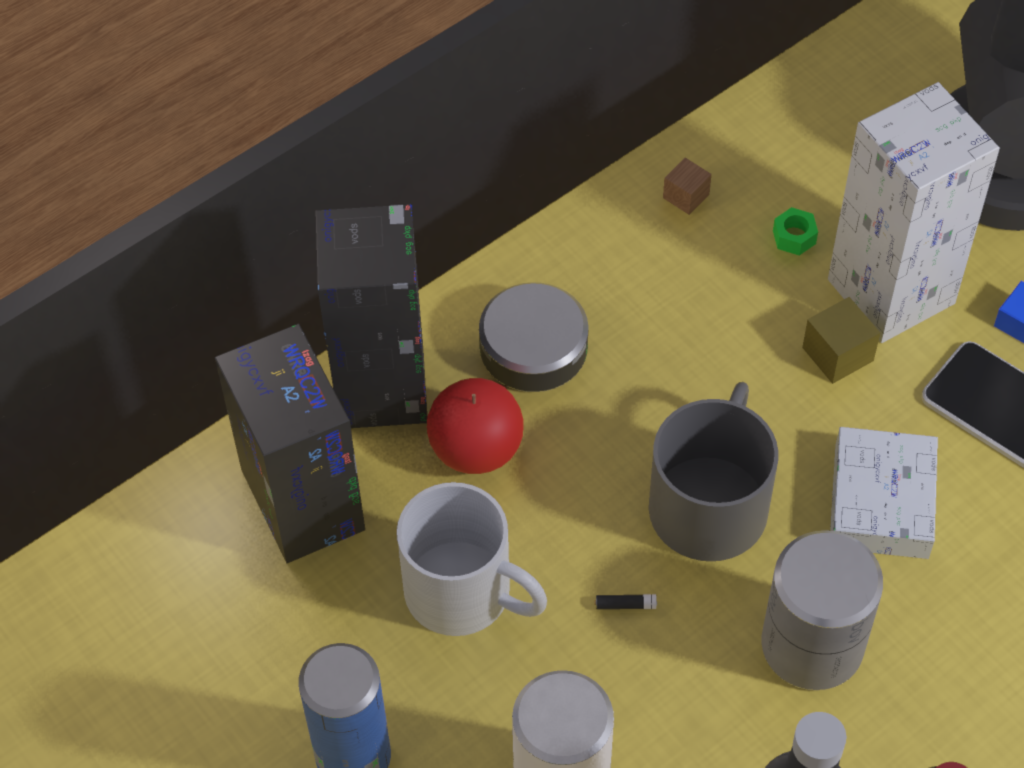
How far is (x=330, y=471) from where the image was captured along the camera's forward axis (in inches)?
59.95

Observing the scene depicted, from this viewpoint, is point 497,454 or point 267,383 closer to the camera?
point 267,383

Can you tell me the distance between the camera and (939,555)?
159.8 centimetres

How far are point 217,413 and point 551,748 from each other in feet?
1.864

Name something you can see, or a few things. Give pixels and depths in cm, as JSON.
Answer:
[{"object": "can", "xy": [821, 609], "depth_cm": 145.3}, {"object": "box", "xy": [885, 490], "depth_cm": 159.4}]

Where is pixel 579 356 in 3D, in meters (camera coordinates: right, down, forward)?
(0.052, -0.021, 1.665)

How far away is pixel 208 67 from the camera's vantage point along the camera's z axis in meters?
2.659

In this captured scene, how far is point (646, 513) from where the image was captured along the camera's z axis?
5.313ft

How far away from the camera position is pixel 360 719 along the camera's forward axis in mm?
1406

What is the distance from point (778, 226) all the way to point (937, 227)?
0.579 ft

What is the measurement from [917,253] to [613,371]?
0.252 meters

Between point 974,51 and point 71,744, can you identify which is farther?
point 974,51

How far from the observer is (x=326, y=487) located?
5.045 feet

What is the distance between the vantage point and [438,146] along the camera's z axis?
1778 millimetres

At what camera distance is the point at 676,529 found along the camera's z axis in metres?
1.574

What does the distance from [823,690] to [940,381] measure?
277 mm

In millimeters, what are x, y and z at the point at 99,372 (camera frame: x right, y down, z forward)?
(-321, -9, 1683)
